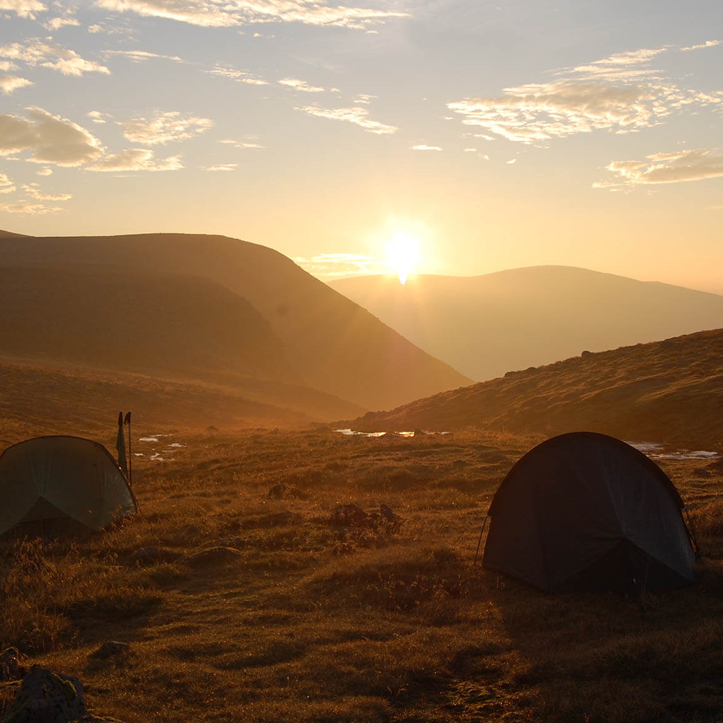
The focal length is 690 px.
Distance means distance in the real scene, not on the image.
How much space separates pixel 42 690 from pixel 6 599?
4363 millimetres

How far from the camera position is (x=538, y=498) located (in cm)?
1127

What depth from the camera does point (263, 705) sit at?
7.00m

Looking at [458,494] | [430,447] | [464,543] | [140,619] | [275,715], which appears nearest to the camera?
[275,715]

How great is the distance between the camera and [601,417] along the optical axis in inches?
1236

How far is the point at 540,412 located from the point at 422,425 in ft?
25.6

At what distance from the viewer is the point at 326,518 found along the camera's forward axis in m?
15.7

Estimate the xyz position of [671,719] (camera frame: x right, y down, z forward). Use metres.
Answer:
(2.92, 3.38, 6.52)

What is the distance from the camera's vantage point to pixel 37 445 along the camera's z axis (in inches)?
621

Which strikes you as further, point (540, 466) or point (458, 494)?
point (458, 494)

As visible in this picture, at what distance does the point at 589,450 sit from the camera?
1115cm

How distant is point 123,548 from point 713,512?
11.6 m

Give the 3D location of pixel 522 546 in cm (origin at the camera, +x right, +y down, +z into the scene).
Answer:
(260, 300, 1119)

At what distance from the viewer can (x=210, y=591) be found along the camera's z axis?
36.7 feet

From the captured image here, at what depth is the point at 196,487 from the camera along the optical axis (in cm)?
2161

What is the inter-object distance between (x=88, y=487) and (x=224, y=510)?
3176mm

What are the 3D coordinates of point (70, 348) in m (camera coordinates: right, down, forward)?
(-30.75, -1.39, 73.08)

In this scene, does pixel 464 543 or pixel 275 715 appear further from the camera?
pixel 464 543

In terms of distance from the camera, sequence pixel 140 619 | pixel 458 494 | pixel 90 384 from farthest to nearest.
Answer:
pixel 90 384, pixel 458 494, pixel 140 619

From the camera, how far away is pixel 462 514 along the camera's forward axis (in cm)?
1616

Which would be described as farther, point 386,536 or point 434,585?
point 386,536

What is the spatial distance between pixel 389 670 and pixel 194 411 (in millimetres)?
49696

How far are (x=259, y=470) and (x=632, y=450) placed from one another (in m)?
15.9
